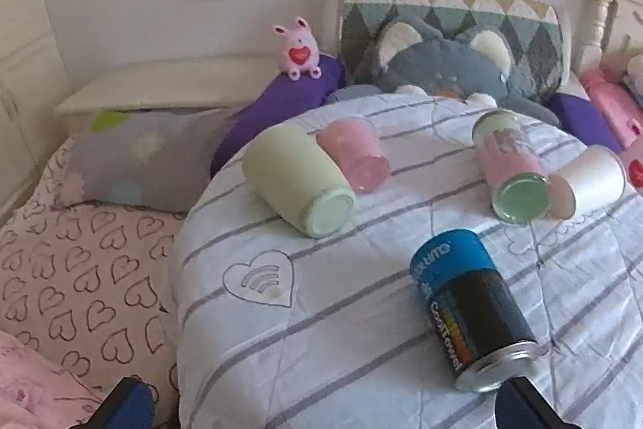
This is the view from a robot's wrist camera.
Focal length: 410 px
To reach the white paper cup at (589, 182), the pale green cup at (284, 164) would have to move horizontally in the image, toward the right.
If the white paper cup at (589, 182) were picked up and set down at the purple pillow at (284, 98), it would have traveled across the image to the left.
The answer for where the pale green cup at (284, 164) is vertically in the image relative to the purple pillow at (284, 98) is down.
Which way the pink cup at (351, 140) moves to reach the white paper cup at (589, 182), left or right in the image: right.
